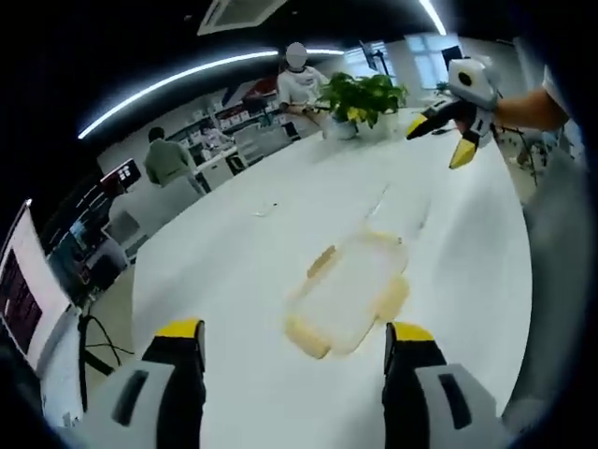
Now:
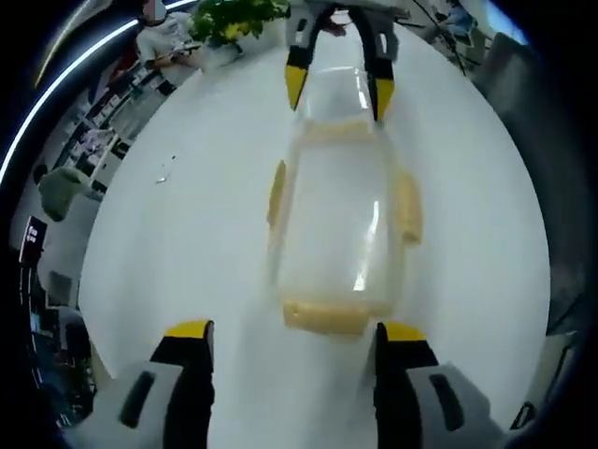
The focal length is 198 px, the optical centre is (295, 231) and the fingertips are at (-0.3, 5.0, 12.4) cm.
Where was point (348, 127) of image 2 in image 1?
[387, 237]
